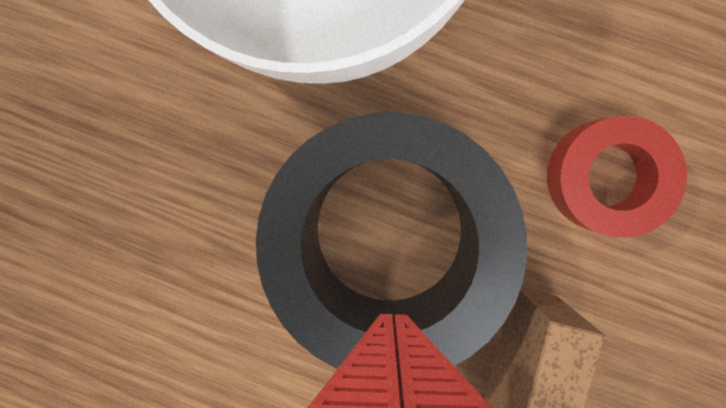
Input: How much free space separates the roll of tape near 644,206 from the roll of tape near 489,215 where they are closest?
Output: roughly 2.8 cm
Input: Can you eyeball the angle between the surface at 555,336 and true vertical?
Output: roughly 89°
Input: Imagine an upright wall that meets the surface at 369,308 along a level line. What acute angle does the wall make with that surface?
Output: roughly 0°
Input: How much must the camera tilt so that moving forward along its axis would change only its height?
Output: roughly 7°
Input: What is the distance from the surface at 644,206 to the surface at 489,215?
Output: roughly 8.3 cm
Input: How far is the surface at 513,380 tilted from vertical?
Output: roughly 0°
